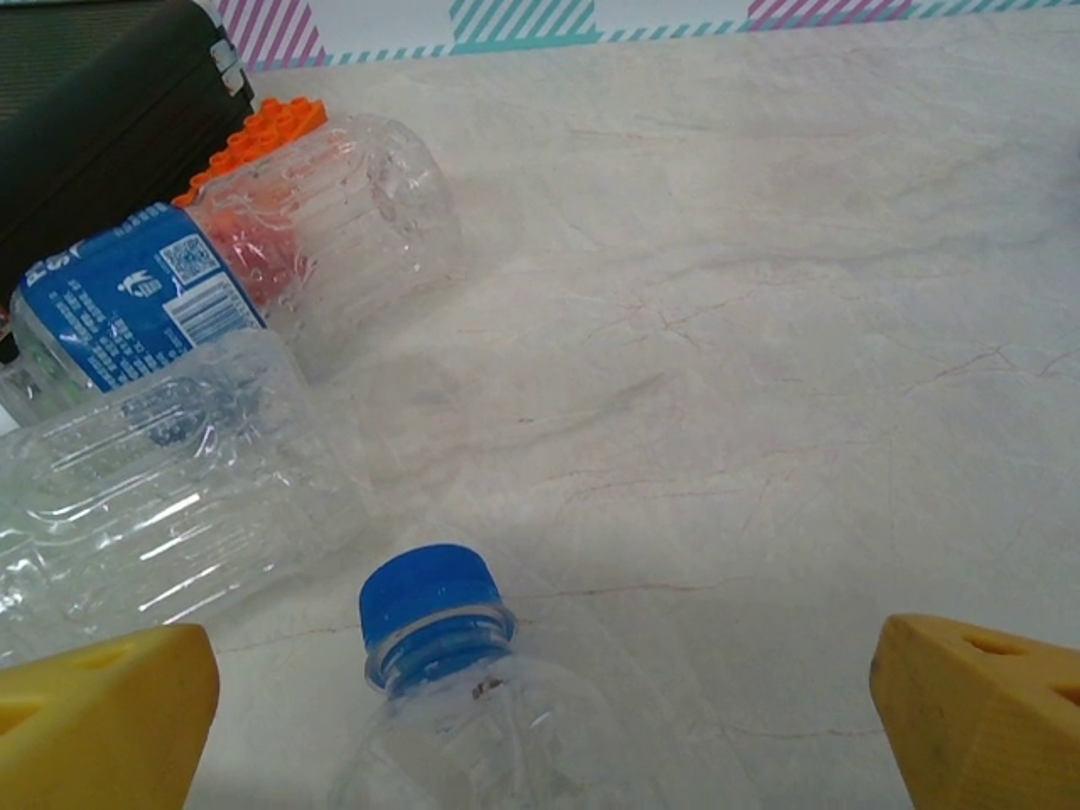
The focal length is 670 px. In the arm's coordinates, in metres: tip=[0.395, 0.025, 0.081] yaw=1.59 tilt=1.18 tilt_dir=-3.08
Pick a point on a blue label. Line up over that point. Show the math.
Blue label: pixel (140, 294)
Where the gripper would land: (575, 771)
Offset right in the picture ≈ -0.107 m
Offset up in the picture ≈ 0.104 m
Picture right, in the arm's axes = (cos(yaw), sin(yaw)) = (cos(1.59), sin(1.59)) = (-0.019, 1.000)
Picture up, in the arm's axes = (-sin(yaw), cos(yaw)) = (-1.000, -0.019)
Move = offset right · picture right + offset up · picture up = -0.107 · (-0.019, 1.000) + 0.104 · (-1.000, -0.019) = (-0.102, -0.109) m
New position = tip + move = (0.395, 0.025) + (-0.102, -0.109) = (0.293, -0.084) m
Distance to move = √((-0.102)² + (-0.109)²) = 0.149 m
Lined up before the move (within 0.02 m)? 0.149 ≥ 0.02, so no
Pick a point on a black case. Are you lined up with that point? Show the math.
Black case: pixel (118, 117)
Where the gripper would land: (575, 771)
Offset right in the picture ≈ -0.169 m
Offset up in the picture ≈ 0.226 m
Picture right, in the arm's axes = (cos(yaw), sin(yaw)) = (cos(1.59), sin(1.59)) = (-0.019, 1.000)
Picture up, in the arm's axes = (-sin(yaw), cos(yaw)) = (-1.000, -0.019)
Move = offset right · picture right + offset up · picture up = -0.169 · (-0.019, 1.000) + 0.226 · (-1.000, -0.019) = (-0.223, -0.173) m
New position = tip + move = (0.395, 0.025) + (-0.223, -0.173) = (0.172, -0.148) m
Distance to move = √((-0.223)² + (-0.173)²) = 0.282 m
Lined up (within 0.02 m)? 0.282 ≥ 0.02, so no
